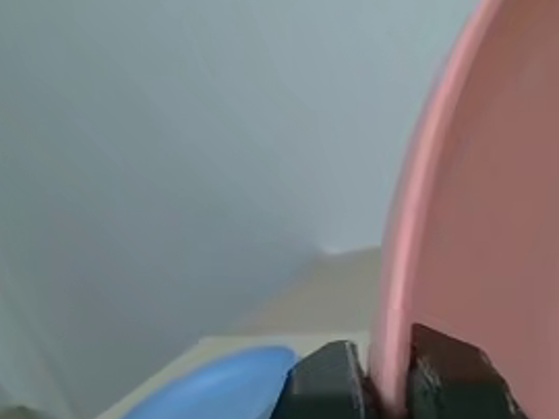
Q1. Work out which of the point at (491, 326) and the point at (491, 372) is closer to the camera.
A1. the point at (491, 372)

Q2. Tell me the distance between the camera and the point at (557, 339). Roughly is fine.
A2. 0.12 m

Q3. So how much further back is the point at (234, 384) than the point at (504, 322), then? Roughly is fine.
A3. 0.60 m

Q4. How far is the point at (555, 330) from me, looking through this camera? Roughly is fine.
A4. 0.12 m

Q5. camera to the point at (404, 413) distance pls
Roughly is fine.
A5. 0.08 m

